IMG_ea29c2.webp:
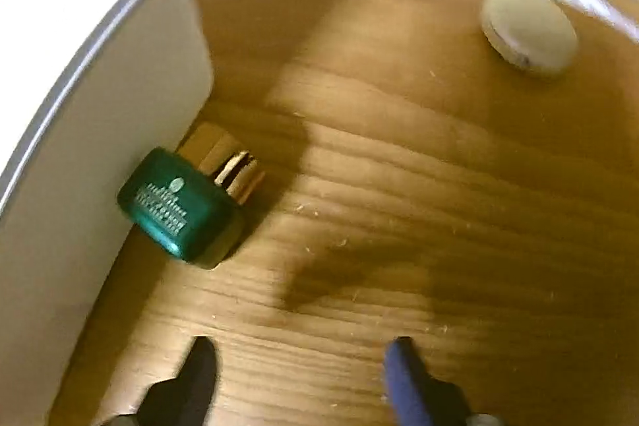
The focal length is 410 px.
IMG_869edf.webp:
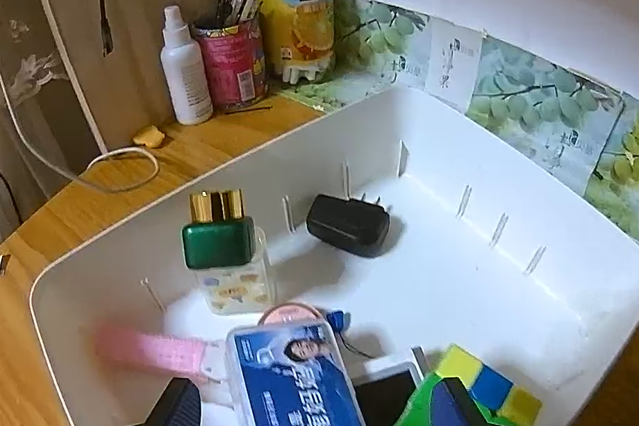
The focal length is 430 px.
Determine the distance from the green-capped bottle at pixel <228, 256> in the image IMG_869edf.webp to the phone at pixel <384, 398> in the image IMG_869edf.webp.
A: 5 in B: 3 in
A
